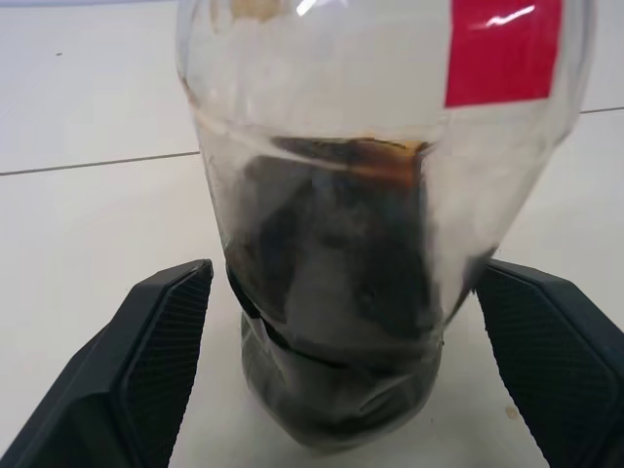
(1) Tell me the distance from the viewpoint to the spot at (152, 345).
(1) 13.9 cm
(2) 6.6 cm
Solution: (2)
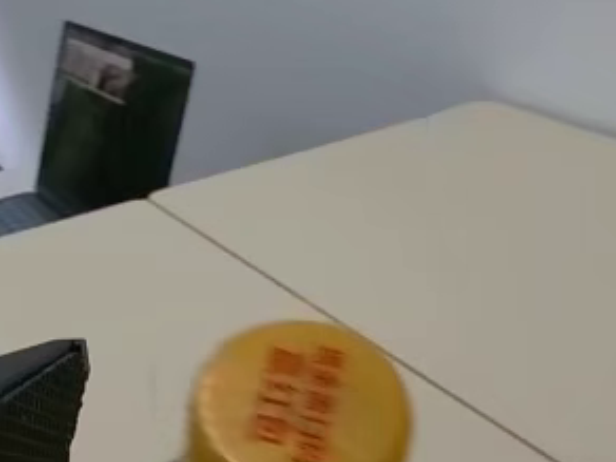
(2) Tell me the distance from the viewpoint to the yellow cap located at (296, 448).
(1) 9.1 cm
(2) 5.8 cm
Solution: (1)
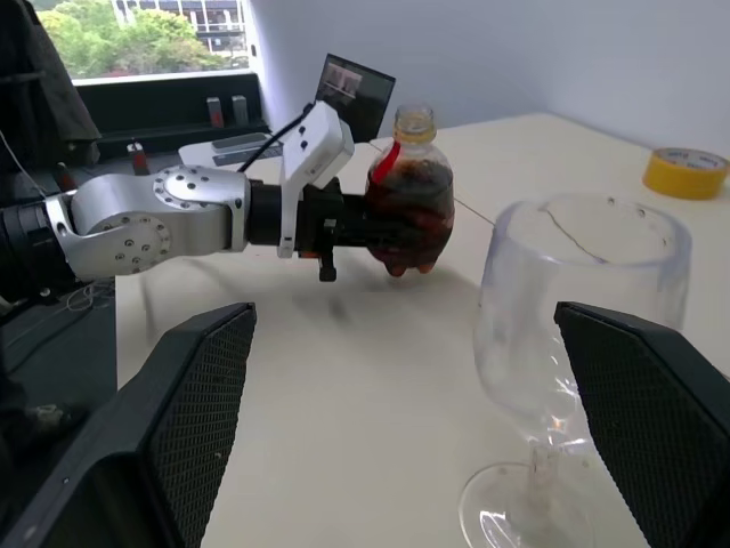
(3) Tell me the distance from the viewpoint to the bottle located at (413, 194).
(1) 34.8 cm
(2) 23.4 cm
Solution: (1)
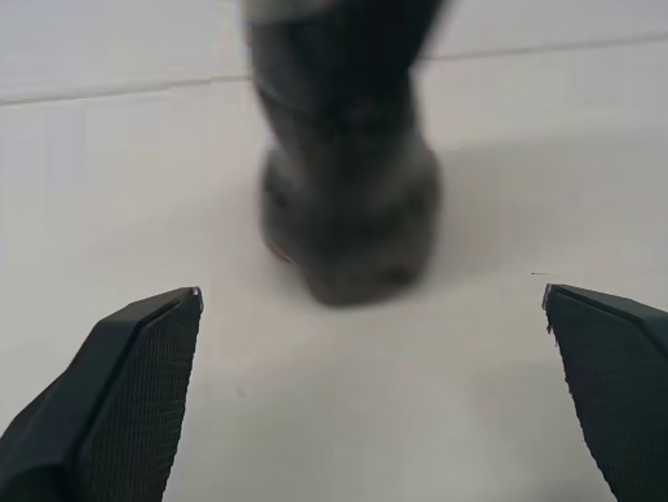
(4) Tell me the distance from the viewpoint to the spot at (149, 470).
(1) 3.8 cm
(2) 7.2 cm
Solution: (2)
